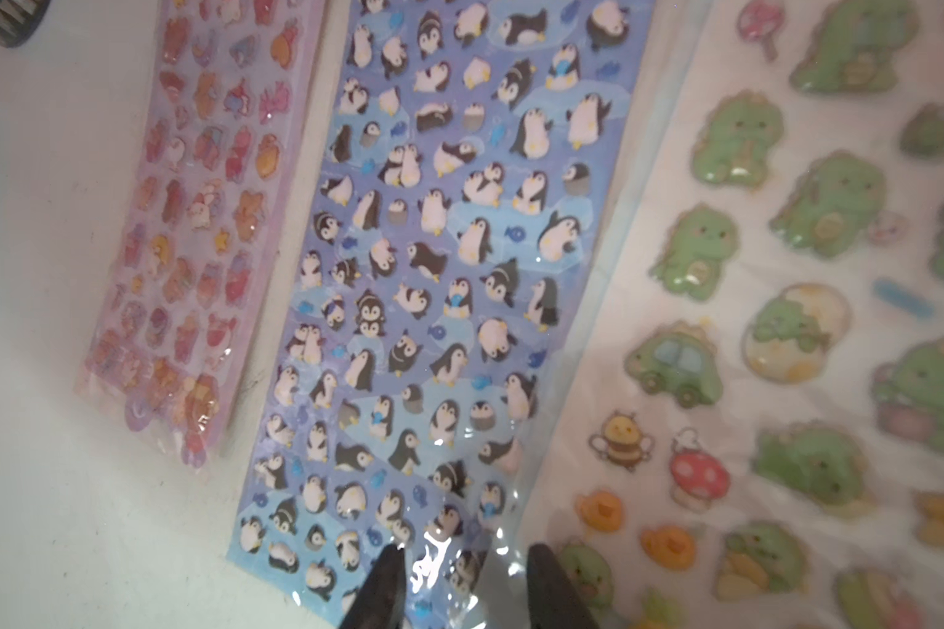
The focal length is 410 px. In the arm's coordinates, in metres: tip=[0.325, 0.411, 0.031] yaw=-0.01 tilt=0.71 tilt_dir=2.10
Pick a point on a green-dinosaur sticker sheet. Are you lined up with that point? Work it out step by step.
Green-dinosaur sticker sheet: pixel (801, 503)
Going straight down, the gripper lands at: (492, 545)
Offset right in the image ≈ 0.067 m
Offset up in the image ≈ 0.018 m
Image right, in the arm's axes = (cos(yaw), sin(yaw)) = (cos(-0.01), sin(-0.01)) = (1.000, -0.010)
Image up, in the arm's axes = (-sin(yaw), cos(yaw)) = (0.010, 1.000)
Move = offset right × image right + offset up × image up = 0.067 × (1.000, -0.010) + 0.018 × (0.010, 1.000) = (0.067, 0.017) m
New position = tip + move = (0.325, 0.411) + (0.067, 0.017) = (0.392, 0.428) m
Length of the move = √(0.067² + 0.017²) = 0.069 m
Lined up (within 0.02 m)? 0.069 ≥ 0.02, so no
